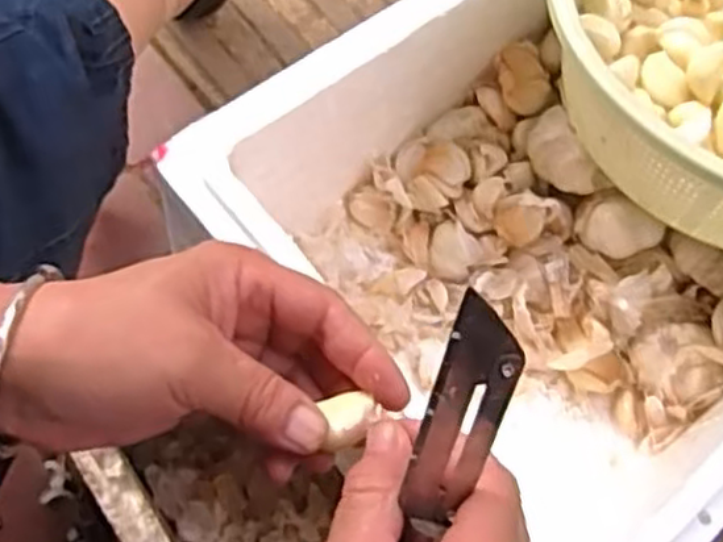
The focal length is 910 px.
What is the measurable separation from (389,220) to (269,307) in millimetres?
269

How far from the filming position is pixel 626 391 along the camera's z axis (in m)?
0.550

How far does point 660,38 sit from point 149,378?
1.199ft

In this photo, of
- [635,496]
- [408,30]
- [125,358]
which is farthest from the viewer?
[635,496]

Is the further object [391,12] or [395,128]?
[395,128]

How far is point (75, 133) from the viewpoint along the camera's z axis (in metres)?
0.616

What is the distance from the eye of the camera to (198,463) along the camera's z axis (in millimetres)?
700

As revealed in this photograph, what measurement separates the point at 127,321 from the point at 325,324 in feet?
0.228

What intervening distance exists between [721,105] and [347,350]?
28.6cm

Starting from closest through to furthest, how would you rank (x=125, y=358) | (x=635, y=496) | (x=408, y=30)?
(x=125, y=358)
(x=408, y=30)
(x=635, y=496)

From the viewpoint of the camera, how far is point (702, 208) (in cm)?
46.2

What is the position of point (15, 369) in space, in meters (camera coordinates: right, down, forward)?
(-0.107, 0.030, 0.282)

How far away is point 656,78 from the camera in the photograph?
1.654 feet

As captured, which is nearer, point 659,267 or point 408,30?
point 408,30

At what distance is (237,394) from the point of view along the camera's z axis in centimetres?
29.9

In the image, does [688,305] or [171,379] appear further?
[688,305]

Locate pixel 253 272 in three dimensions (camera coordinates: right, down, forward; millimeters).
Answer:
(-37, 1, 314)

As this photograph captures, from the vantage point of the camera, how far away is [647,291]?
543mm

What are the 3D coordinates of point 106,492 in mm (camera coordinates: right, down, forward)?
(-148, 128, 533)

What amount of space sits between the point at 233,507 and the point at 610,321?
319mm

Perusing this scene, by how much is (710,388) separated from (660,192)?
0.135 m

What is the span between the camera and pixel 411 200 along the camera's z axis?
57.3cm

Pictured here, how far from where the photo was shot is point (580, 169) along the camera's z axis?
0.536 meters
